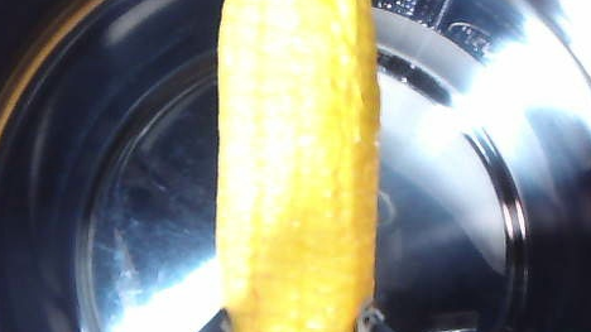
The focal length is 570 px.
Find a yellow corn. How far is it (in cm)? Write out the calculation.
Pixel: (297, 167)
Endpoints: (217, 200), (376, 201)
Span in pixels = sqrt((376 - 217)**2 + (201 - 200)**2) = 159 px
Real span ~ 3.7 cm
Distance from the camera = focal length * real span / span in pixels = 570 * 3.7 / 159 = 13.3 cm
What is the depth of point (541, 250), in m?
0.18
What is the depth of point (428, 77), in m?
0.18
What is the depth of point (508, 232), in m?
0.18
